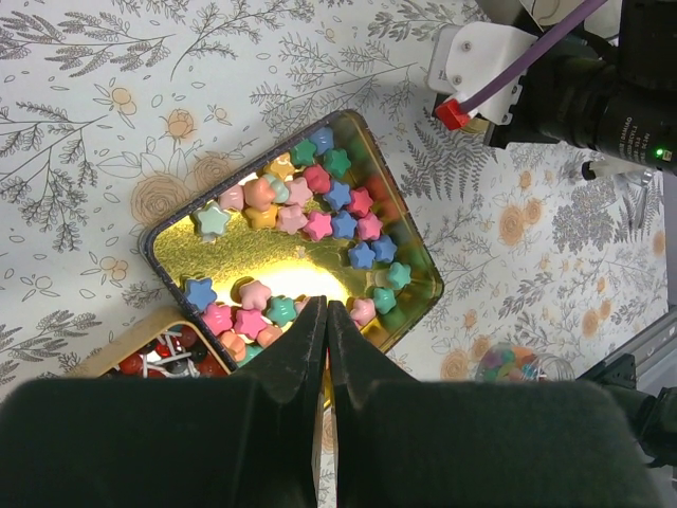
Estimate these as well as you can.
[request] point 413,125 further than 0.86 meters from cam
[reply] no
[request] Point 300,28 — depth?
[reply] Close to 0.320 meters.
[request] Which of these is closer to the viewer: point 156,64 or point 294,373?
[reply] Point 294,373 is closer.
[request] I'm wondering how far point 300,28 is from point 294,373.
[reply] Around 0.313 meters.
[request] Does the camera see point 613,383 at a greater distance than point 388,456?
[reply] yes
